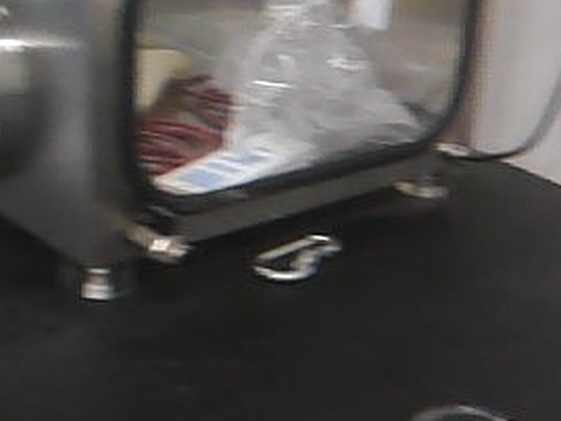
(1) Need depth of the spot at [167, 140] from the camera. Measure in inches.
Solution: 35.2 in
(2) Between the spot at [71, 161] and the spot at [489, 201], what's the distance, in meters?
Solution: 0.456 m
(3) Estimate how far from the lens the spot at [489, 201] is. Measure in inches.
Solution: 39.9 in
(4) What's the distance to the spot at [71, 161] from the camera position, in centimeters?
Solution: 72.0 cm
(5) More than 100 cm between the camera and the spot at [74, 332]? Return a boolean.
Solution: false
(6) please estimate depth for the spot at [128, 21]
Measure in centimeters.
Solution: 67.9 cm
